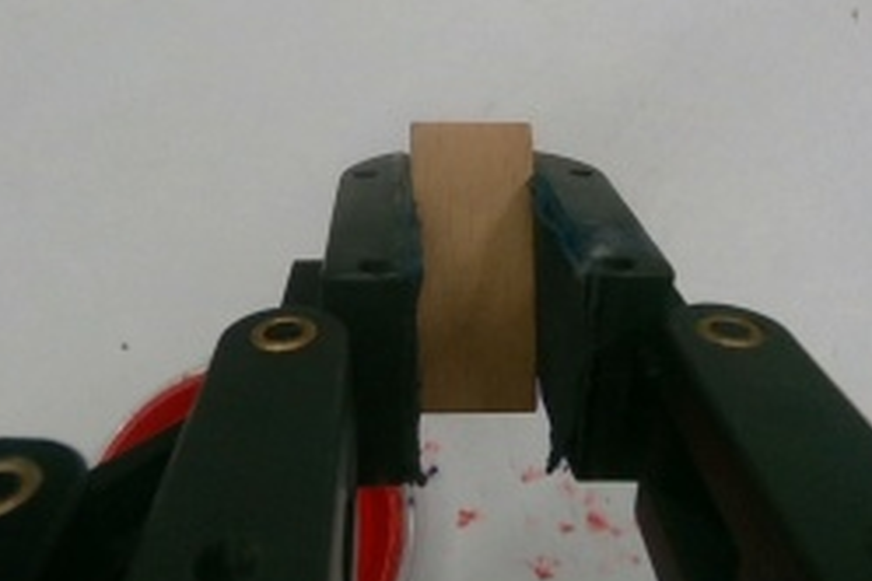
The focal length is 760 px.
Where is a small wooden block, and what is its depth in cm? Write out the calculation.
Pixel: (471, 155)
Edges: (470, 122), (477, 409)
Span in the image = √((477 - 470)² + (409 - 122)²) = 287 px
Actual span ≈ 3.8 cm
Depth = focal length × actual span / span in the image = 760 × 3.8 / 287 = 10.1 cm
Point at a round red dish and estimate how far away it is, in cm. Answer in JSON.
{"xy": [383, 509], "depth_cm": 16.8}
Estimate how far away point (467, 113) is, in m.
0.220
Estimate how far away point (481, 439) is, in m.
0.187
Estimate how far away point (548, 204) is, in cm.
9.6
